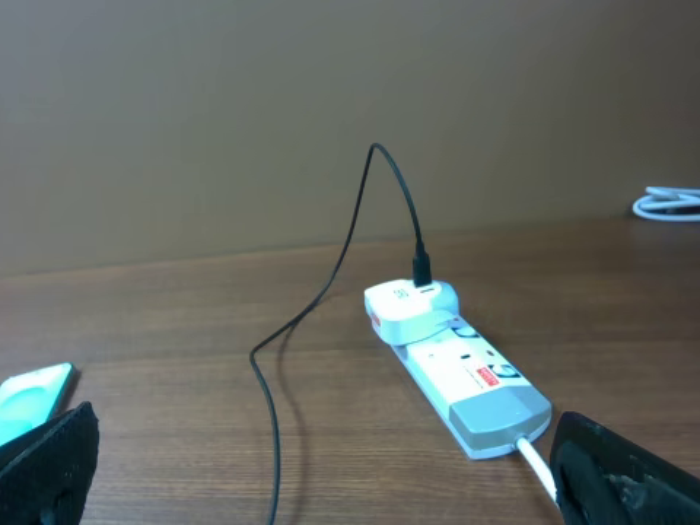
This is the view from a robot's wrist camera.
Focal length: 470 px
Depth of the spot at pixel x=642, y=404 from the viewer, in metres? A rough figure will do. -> 0.33 m.
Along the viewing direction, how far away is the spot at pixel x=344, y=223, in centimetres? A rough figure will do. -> 63 cm.
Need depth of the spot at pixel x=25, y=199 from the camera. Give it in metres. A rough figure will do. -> 0.62 m.
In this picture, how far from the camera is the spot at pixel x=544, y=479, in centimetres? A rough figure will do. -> 27 cm.
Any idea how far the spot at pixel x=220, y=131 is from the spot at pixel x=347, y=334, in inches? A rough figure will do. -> 12 in.
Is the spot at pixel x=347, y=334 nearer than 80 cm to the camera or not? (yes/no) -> Yes.
